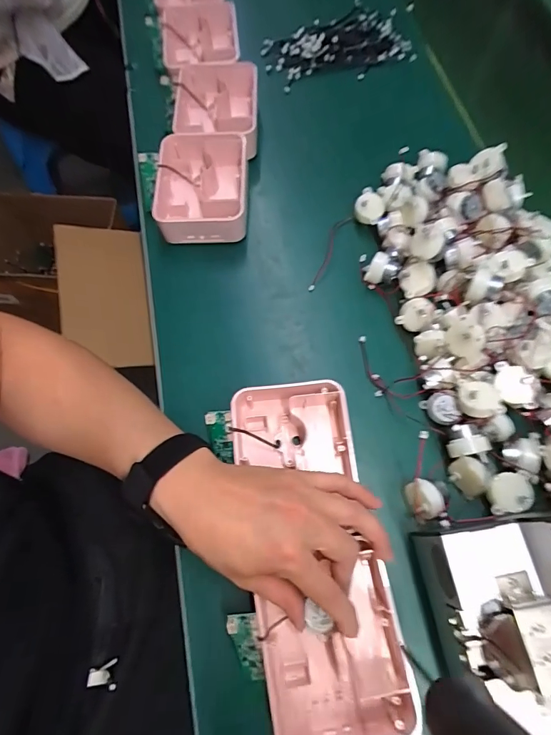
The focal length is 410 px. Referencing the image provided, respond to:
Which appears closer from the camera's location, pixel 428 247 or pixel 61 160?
pixel 428 247

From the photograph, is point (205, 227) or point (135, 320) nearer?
point (205, 227)

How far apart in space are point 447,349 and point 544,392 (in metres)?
0.093

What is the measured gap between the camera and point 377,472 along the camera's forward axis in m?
0.387

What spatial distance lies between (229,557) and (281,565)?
35 millimetres

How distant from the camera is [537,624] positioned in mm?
238

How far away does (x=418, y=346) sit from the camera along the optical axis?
39.5cm

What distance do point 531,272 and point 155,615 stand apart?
1.664 feet

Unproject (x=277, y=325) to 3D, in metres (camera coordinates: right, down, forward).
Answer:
(0.002, -0.045, 0.432)

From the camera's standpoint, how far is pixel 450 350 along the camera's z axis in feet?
1.254

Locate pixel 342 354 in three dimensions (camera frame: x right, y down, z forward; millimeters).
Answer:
(70, -14, 421)

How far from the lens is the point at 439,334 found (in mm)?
388

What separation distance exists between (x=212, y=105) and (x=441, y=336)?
0.430 m

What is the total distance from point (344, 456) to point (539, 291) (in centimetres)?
24.0

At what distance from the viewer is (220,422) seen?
357mm

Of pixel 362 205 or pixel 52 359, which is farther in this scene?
pixel 362 205

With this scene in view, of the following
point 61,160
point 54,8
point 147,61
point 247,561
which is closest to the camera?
point 247,561

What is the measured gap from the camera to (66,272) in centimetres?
92.2

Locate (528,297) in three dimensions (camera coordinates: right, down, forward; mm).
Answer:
(237, -65, 382)

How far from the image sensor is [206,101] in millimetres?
541

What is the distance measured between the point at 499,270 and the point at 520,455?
0.173 meters

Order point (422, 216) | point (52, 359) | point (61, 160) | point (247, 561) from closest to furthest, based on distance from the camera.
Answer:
point (247, 561)
point (52, 359)
point (422, 216)
point (61, 160)

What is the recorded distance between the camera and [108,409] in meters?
0.318
